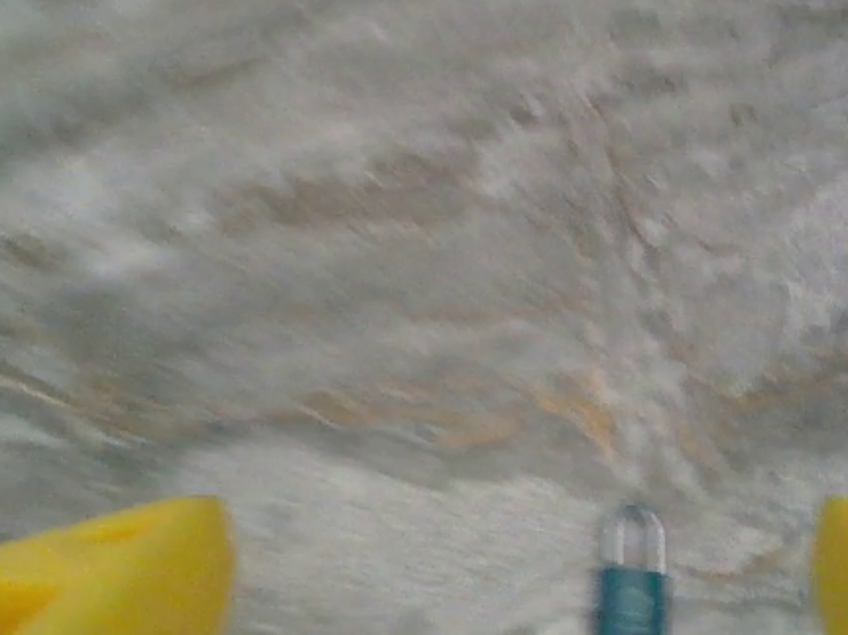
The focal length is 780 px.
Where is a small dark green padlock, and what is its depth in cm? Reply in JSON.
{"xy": [632, 592], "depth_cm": 26.7}
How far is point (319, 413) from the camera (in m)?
0.30
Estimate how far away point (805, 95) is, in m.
0.40
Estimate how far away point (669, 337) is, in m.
0.33
